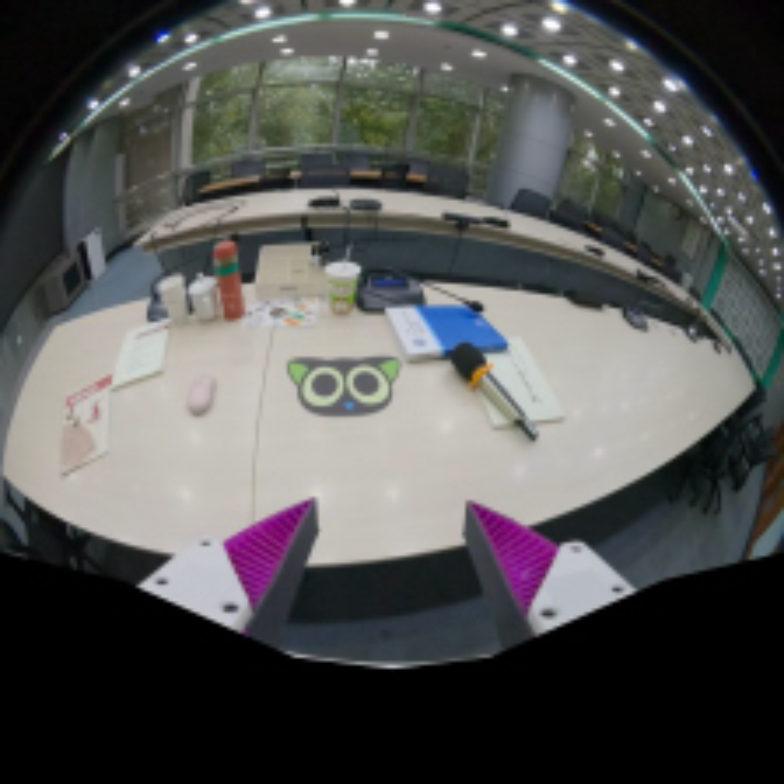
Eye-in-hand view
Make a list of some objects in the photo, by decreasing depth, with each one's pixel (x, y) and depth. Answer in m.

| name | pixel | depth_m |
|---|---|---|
| colorful sticker sheet | [295, 313] | 0.803 |
| blue book | [435, 330] | 0.780 |
| white paper sheet | [519, 376] | 0.724 |
| white cup | [341, 278] | 0.720 |
| white cup | [204, 288] | 0.663 |
| black microphone | [474, 369] | 0.650 |
| cat face mouse pad | [348, 386] | 0.641 |
| white cup | [173, 288] | 0.626 |
| red bottle | [225, 257] | 0.626 |
| white paper sheet | [141, 355] | 0.604 |
| pink computer mouse | [201, 393] | 0.540 |

